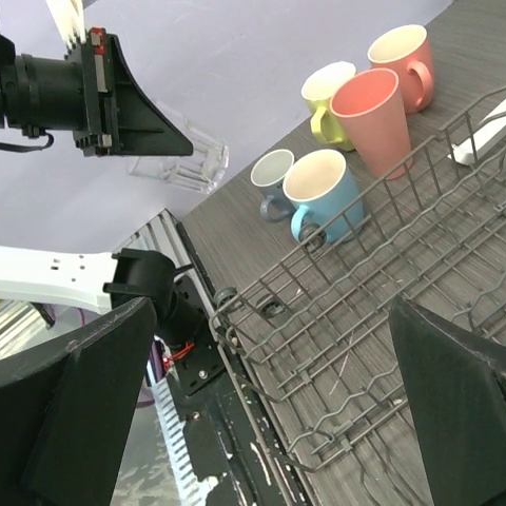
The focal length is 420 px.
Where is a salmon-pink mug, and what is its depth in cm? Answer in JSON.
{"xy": [401, 50], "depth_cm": 58.4}
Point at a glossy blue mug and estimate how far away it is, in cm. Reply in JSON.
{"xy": [328, 194], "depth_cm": 46.9}
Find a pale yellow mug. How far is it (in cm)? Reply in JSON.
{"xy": [323, 83], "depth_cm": 60.2}
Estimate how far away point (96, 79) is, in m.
0.329
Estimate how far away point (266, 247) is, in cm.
61.8
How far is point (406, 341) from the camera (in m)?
0.130
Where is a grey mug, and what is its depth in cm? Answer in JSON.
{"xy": [269, 171], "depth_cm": 59.4}
